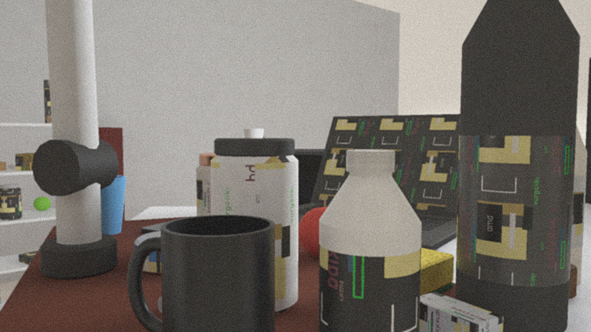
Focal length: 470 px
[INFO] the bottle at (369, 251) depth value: 26.8 cm.
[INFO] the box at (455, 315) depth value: 33.5 cm.
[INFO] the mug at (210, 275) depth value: 26.5 cm.
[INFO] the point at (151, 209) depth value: 95.8 cm.
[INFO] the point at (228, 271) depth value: 26.6 cm.
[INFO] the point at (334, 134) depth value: 101.1 cm.
